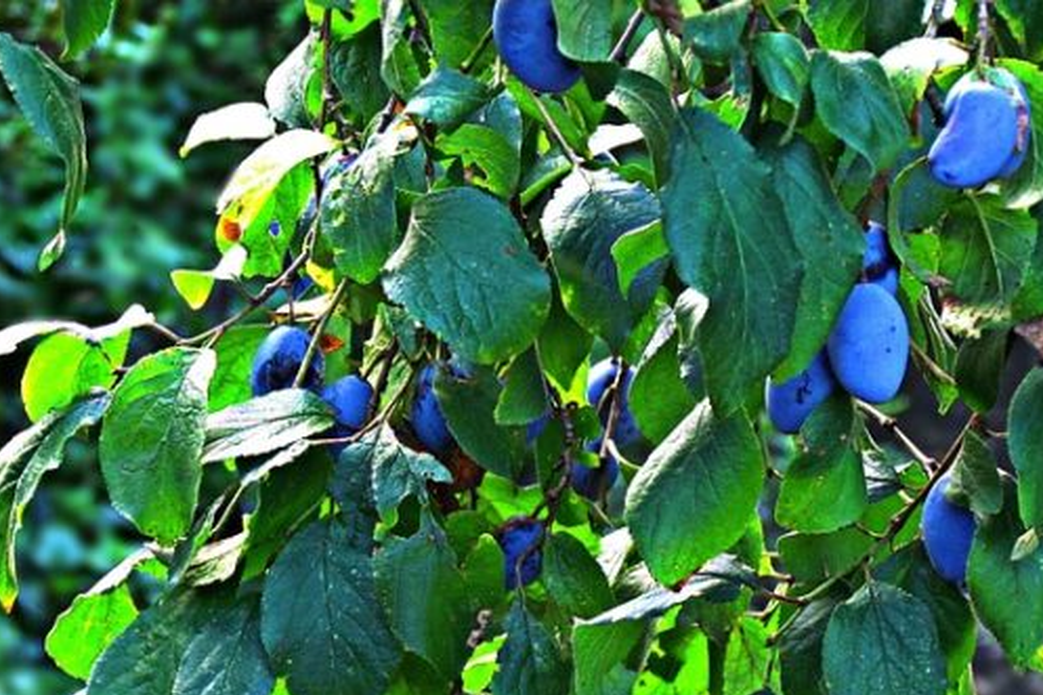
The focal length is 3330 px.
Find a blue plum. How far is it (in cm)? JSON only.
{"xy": [869, 345], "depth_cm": 114.4}
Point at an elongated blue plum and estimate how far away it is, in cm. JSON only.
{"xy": [983, 131], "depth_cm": 105.3}
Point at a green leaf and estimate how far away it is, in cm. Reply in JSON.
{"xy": [731, 255], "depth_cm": 104.0}
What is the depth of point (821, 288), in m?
1.068
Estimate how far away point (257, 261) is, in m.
1.446
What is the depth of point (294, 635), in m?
1.185
